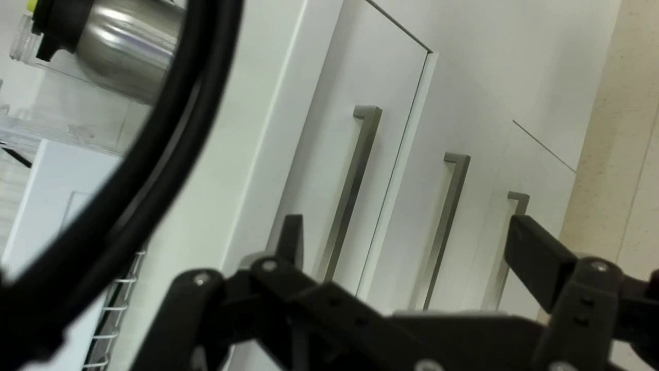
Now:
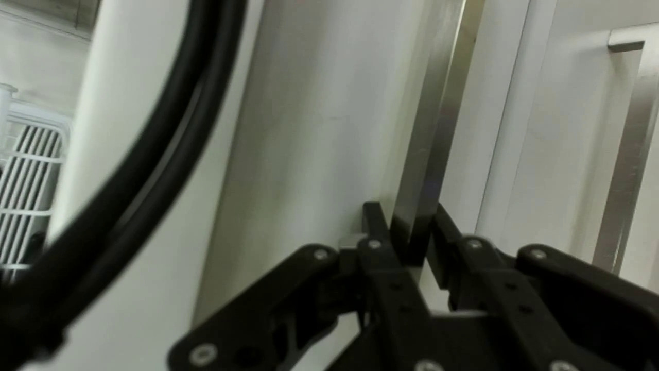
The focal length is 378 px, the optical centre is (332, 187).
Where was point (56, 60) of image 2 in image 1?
[101, 105]
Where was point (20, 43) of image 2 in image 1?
[77, 92]
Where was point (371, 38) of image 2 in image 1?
[321, 163]
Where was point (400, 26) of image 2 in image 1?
[333, 157]
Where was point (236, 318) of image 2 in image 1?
on the gripper
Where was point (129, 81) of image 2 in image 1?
[235, 187]
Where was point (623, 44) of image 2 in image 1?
[449, 156]
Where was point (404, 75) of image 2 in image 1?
[334, 177]
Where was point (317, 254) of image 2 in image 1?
on the gripper
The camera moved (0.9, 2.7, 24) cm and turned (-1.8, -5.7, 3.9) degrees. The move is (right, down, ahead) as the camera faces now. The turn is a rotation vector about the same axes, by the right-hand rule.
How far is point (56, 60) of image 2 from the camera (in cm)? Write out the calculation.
Match in image 1: (101, 105)
Lens distortion: small
Without the rotation = (101, 105) rotated by (1.8, 5.7, -3.9) degrees = (143, 111)
Parallax in x = 143 - 56 = 87 px
Pixels from centre = 143 - 332 = -189 px
Depth = (focal length * move right - pixels from centre * move ahead) / parallax = (378 * 0.9 - (-189) * 24) / 87 = (340.2 - (-4536)) / 87 = 4876.2 / 87 = 56.0 cm
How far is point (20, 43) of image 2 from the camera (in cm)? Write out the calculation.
Match in image 1: (77, 92)
Lens distortion: small
Without the rotation = (77, 92) rotated by (1.8, 5.7, -3.9) degrees = (121, 101)
Parallax in x = 121 - 20 = 101 px
Pixels from centre = 121 - 332 = -211 px
Depth = (focal length * move right - pixels from centre * move ahead) / parallax = (378 * 0.9 - (-211) * 24) / 101 = (340.2 - (-5064)) / 101 = 5404.2 / 101 = 53.5 cm
